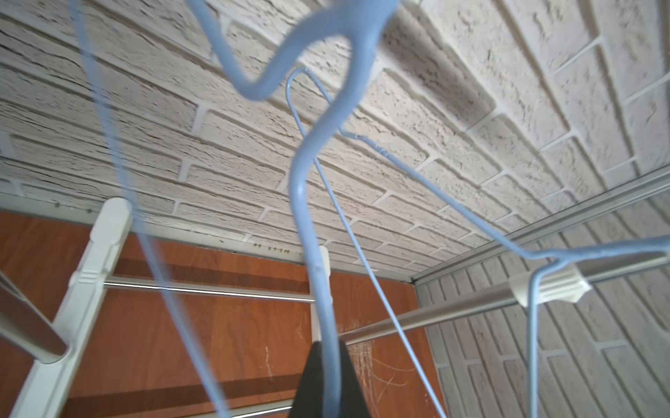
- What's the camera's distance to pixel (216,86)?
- 24.9 centimetres
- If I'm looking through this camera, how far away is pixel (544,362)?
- 51.0 centimetres
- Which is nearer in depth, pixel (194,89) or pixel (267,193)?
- pixel (194,89)
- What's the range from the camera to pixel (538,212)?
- 51.6 centimetres
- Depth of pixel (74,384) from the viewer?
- 27.6 centimetres
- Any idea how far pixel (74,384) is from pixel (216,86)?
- 36.4 centimetres
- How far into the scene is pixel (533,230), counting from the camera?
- 55.9 centimetres
